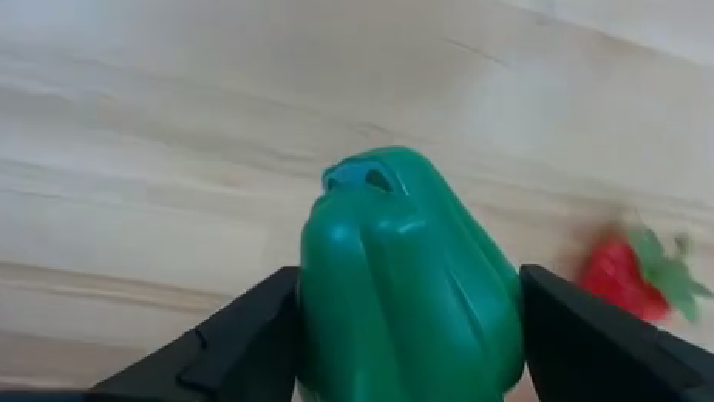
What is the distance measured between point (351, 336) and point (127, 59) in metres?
0.105

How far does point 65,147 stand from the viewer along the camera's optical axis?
14.9cm

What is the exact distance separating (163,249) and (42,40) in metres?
0.069

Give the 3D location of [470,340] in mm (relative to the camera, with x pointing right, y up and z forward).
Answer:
(19, -23, 81)

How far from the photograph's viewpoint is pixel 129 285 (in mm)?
170

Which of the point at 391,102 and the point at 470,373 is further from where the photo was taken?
the point at 391,102

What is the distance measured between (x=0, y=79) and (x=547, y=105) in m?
0.160

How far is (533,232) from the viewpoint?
17.7cm

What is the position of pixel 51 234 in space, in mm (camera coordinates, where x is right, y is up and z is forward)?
(-96, -11, 160)

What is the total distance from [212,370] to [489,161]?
12.3cm

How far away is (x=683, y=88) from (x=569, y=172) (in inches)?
1.77

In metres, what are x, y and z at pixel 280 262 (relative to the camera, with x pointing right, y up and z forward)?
(-0.026, -0.021, 0.172)

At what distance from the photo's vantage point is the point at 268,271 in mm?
173

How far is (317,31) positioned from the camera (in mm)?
142

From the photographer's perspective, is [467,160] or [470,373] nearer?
[470,373]

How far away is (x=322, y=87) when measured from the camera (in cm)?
14.9

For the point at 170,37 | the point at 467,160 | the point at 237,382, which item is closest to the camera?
the point at 237,382

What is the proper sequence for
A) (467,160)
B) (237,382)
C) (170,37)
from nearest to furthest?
(237,382)
(170,37)
(467,160)

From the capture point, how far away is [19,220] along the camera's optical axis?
0.157 metres

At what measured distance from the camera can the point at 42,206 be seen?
0.511 feet

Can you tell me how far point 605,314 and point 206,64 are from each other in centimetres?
11.9

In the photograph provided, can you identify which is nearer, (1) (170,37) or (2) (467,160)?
(1) (170,37)

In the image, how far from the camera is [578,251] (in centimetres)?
18.2
